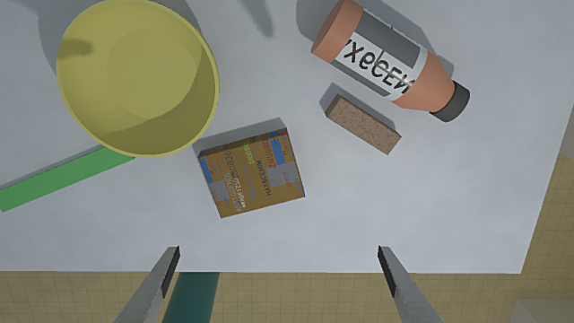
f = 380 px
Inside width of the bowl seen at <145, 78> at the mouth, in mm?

Around 107 mm

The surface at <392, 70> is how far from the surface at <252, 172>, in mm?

Around 137 mm

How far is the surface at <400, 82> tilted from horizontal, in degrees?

Around 20 deg

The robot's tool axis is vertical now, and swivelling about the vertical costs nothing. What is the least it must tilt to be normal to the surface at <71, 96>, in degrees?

Around 85 deg

